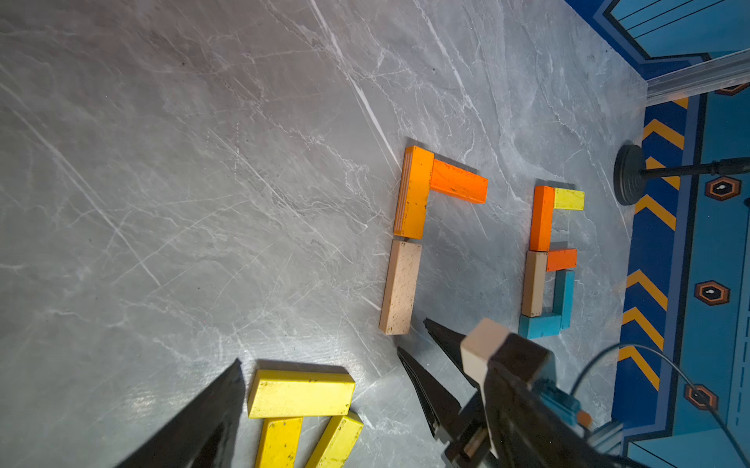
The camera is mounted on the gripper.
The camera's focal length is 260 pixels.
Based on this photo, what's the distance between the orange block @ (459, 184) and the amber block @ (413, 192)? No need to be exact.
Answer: 6 cm
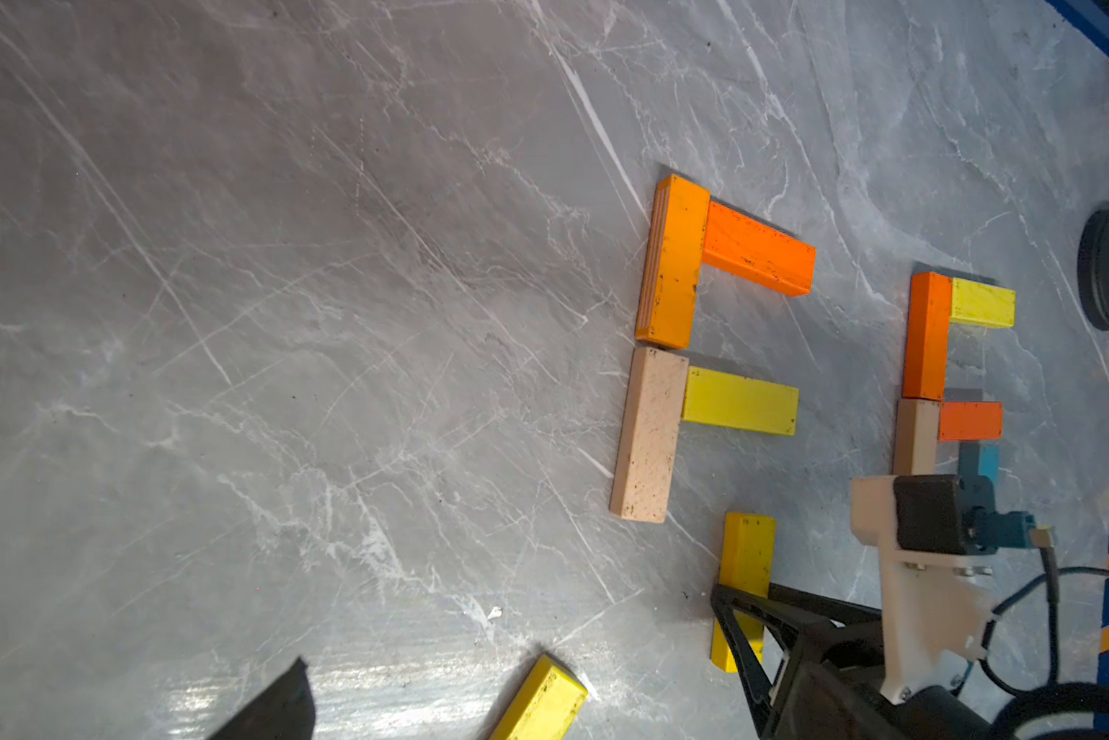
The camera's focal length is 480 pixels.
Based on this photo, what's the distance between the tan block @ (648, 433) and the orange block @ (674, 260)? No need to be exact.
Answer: 9 cm
